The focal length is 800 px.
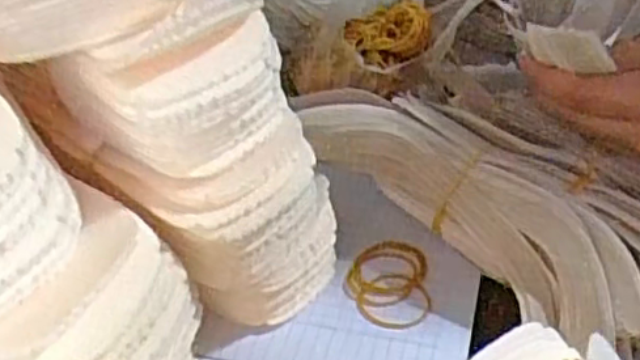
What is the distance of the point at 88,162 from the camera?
0.392 m

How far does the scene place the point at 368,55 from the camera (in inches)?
21.97

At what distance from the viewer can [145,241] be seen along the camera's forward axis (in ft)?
1.124

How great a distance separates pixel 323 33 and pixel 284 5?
0.036 metres

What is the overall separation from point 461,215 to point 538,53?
10.8cm

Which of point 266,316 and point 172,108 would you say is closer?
point 172,108

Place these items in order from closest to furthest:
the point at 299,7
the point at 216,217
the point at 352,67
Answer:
the point at 216,217, the point at 352,67, the point at 299,7

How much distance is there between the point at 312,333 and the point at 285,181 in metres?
0.109

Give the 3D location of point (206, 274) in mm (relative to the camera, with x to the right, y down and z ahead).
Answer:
(-55, 46, 401)

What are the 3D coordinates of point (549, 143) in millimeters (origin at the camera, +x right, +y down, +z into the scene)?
(145, -23, 492)

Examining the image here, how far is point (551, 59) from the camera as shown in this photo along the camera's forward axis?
1.484 feet

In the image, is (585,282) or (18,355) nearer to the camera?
(18,355)

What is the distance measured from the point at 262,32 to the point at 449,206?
17.4 cm

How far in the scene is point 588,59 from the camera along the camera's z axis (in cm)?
43.8

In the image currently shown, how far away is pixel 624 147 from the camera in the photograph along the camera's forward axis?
46.6 centimetres

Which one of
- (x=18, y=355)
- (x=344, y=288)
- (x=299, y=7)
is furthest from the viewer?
(x=299, y=7)

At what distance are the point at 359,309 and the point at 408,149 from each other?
9.6cm

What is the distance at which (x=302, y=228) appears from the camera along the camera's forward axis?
1.361 ft

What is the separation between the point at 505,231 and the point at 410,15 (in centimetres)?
19.9

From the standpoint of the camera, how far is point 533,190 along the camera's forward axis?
1.462 ft

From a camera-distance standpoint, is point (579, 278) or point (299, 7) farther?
point (299, 7)

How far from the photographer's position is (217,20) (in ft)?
1.037

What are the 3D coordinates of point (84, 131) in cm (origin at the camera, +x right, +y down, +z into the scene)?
(-10.9, -2.3, 38.7)
